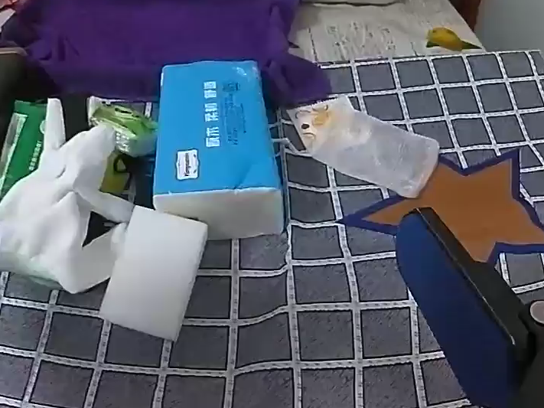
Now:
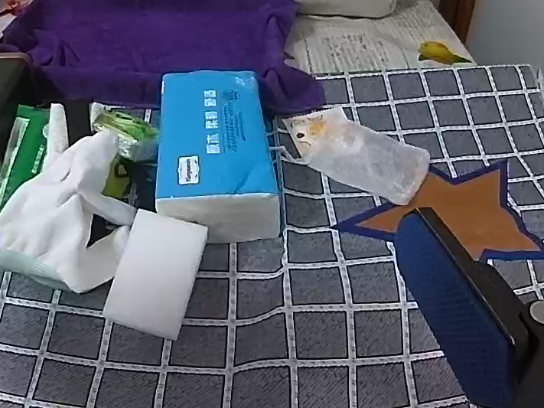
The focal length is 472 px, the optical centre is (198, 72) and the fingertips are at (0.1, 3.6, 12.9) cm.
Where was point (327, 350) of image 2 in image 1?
[332, 351]
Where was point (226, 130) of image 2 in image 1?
[226, 123]
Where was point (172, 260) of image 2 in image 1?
[170, 259]
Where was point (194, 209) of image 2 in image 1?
[193, 205]
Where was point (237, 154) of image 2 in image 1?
[238, 147]
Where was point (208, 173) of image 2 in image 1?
[207, 167]
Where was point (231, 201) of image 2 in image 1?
[232, 196]
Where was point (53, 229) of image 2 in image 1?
[48, 227]
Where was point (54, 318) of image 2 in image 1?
[52, 318]
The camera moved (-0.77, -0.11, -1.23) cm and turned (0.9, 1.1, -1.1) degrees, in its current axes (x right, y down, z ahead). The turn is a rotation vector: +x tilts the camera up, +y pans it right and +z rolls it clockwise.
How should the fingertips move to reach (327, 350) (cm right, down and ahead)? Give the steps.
Match in image 1: (332, 351)
Lens distortion: significant, but it mostly cancels in the depth
With the camera's turn undone = (332, 351) rotated by (-0.9, -1.1, 1.1) degrees = (318, 362)
Parallax in y = 362 - 350 = 12 px
Pixels from centre = 362 - 72 = 290 px
Depth = (focal length * move down - pixels from centre * move ahead) / parallax = (472 * (-0.11) - 290 * (-1.23)) / 12 = (-51.92 - (-356.7)) / 12 = 304.78 / 12 = 25.4 cm
Right of the camera: about 8.2 cm
Down from the camera: about 17.6 cm
Offset = (right, down, depth) - fingertips = (8.2, 17.6, 25.4) - (0.1, 3.6, 12.9) = (8.1, 14.0, 12.5) cm
Between the fingers? no
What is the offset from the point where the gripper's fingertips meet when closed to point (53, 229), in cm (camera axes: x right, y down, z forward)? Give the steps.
Match in image 1: (48, 227)
Lens distortion: significant, but it mostly cancels in the depth
With the camera's turn undone = (48, 227) rotated by (-0.9, -1.1, 1.1) degrees = (34, 233)
Parallax in x = 34 - 53 = -19 px
Pixels from centre = 34 - 198 = -164 px
Depth = (focal length * move right - pixels from centre * move ahead) / parallax = (472 * (-0.77) - (-164) * (-1.23)) / (-19) = (-363.44 - 201.72) / (-19) = -565.16 / (-19) = 29.7 cm
Right of the camera: about -9.8 cm
Down from the camera: about 10.6 cm
Offset = (right, down, depth) - fingertips = (-9.8, 10.6, 29.7) - (0.1, 3.6, 12.9) = (-9.9, 7.0, 16.8) cm
Between the fingers? no
